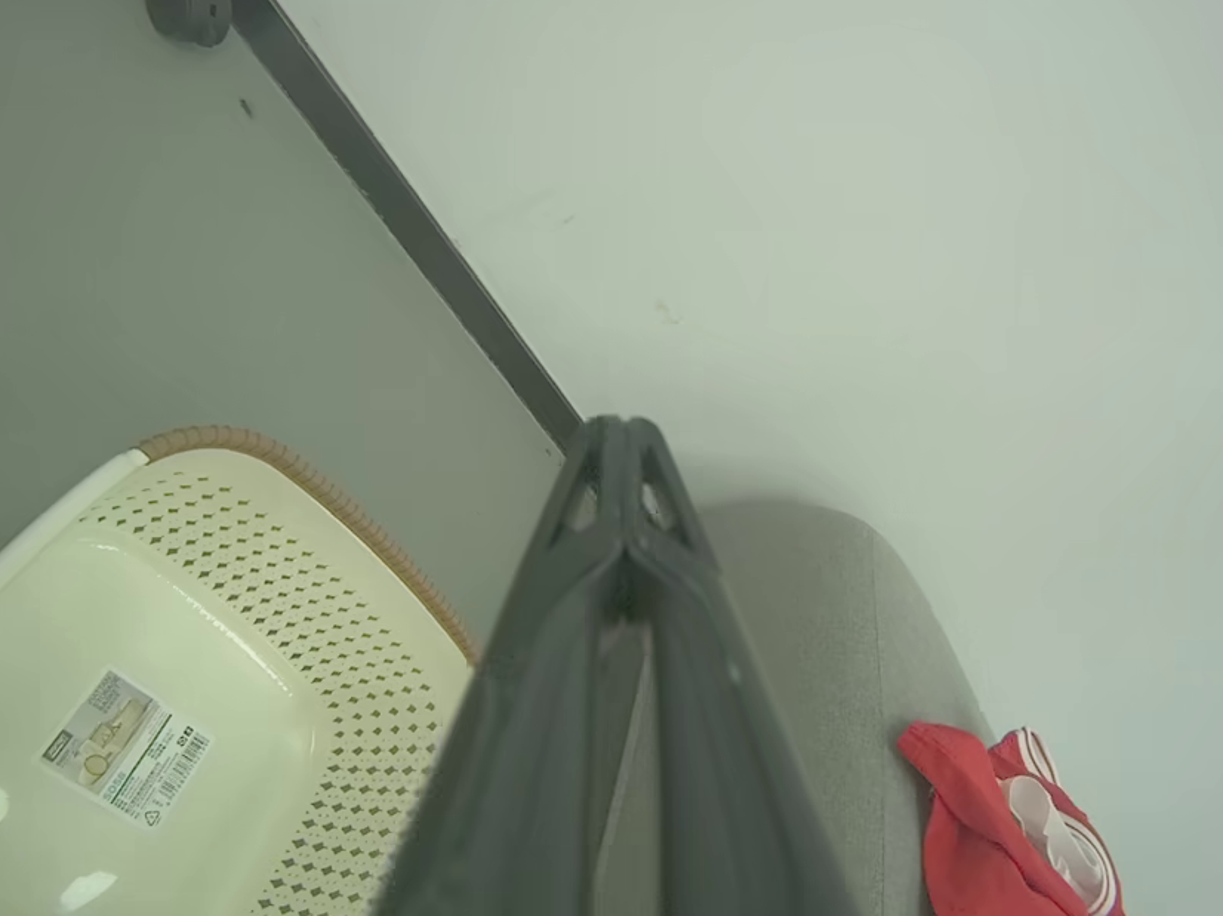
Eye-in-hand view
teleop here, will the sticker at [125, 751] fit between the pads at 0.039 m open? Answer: No
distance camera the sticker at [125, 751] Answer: Maybe 16.7 in.
